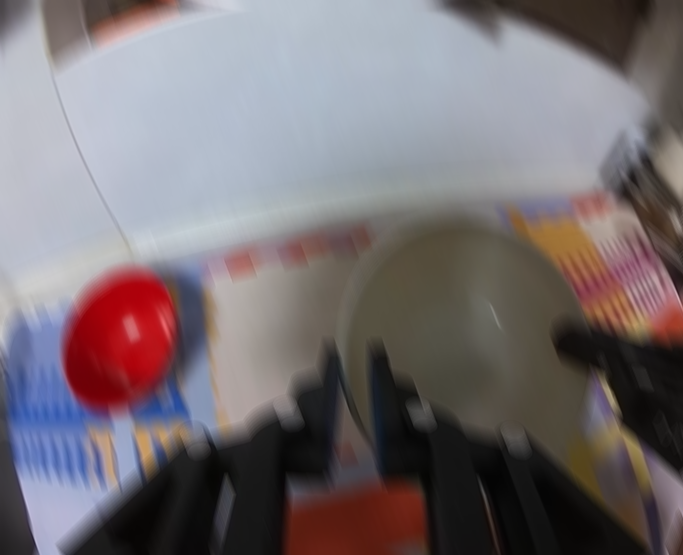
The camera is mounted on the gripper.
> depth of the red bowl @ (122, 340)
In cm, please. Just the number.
21.8
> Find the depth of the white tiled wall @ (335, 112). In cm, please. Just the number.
21.8
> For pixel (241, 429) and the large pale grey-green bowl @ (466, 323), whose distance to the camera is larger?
pixel (241, 429)
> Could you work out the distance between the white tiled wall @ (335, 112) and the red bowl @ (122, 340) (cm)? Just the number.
26.3
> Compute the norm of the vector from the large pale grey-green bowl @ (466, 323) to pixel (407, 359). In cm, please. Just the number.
3.8
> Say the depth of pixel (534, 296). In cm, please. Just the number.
13.8
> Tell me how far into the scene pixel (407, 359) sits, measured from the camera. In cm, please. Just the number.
14.2
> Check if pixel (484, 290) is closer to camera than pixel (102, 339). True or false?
True
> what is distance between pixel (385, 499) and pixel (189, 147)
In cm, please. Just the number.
29.8
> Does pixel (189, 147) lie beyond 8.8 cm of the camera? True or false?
True
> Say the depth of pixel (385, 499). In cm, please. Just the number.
17.7
